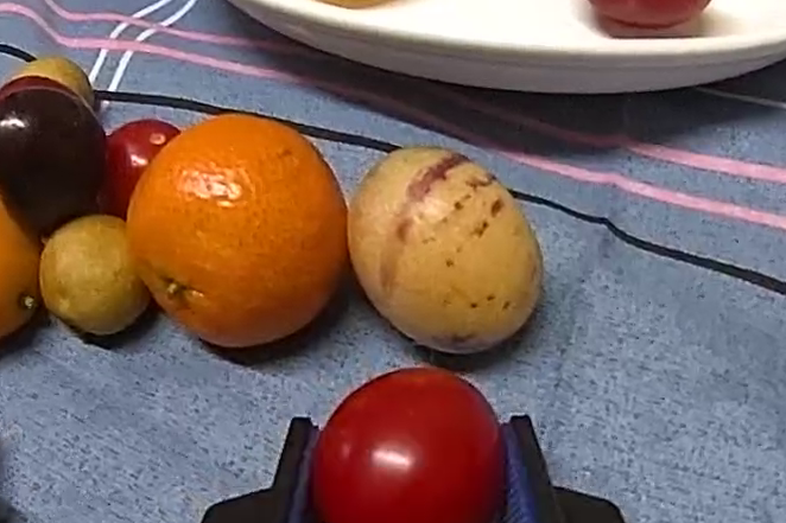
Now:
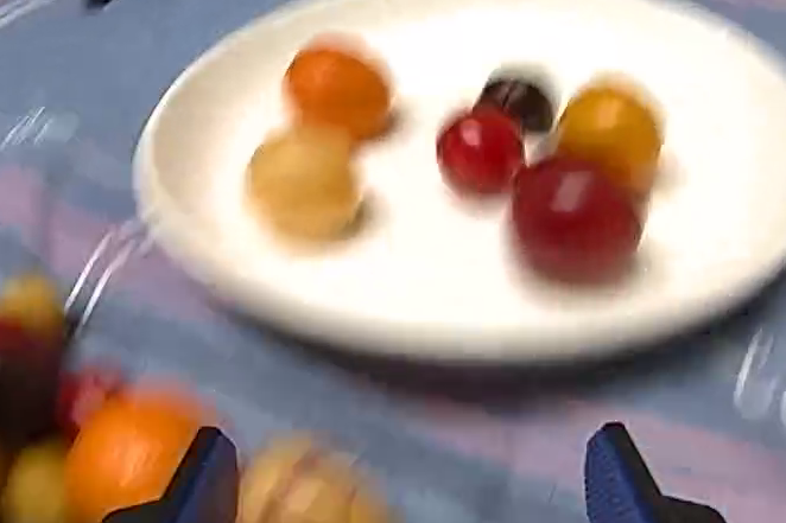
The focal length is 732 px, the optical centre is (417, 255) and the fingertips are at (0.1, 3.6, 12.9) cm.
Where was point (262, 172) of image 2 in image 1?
out of view
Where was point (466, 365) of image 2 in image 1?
[558, 92]
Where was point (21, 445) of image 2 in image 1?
[54, 229]
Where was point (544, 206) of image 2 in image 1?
out of view
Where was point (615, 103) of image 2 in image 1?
out of view
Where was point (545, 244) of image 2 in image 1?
out of view
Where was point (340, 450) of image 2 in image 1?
[466, 160]
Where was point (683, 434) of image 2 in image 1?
[778, 171]
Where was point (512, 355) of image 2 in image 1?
[607, 80]
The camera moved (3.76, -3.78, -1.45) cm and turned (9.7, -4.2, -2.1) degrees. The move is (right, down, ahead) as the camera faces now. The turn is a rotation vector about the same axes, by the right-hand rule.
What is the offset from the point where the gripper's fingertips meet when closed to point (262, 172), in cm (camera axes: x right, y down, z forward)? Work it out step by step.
Match in image 1: out of view, so can't triangulate
Depth by eye ≈ 23.2 cm
Right of the camera = (x - centre x) × depth / focal length = (262 - 417) × 23.2 / 732 = -4.9 cm
Down from the camera = (y - centre y) × depth / focal length = (172 - 255) × 23.2 / 732 = -2.6 cm
Offset = (right, down, depth) - fingertips = (-4.9, -2.6, 23.2) - (0.1, 3.6, 12.9) = (-5.0, -6.2, 10.3) cm
If I closed now, would that point be between the fingertips? no
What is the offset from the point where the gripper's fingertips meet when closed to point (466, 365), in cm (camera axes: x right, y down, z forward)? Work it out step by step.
Match in image 1: (558, 92)
Lens distortion: small
With the camera's turn undone = (558, 92) rotated by (-9.7, 4.2, 2.1) degrees = (614, 223)
Disparity in x = 614 - 466 = 148 px
Pixels from centre = 614 - 417 = 197 px
Depth = (focal length × move right - pixels from centre × move ahead) / disparity = (732 × 3.76 - 197 × (-1.45)) / 148 = (2752.32 - (-285.65)) / 148 = 3037.97 / 148 = 20.5 cm
Right of the camera = (x - centre x) × depth / focal length = (466 - 417) × 20.5 / 732 = 1.4 cm
Down from the camera = (y - centre y) × depth / focal length = (365 - 255) × 20.5 / 732 = 3.1 cm
Offset = (right, down, depth) - fingertips = (1.4, 3.1, 20.5) - (0.1, 3.6, 12.9) = (1.3, -0.5, 7.6) cm
If I closed now, would that point be between the fingertips? no
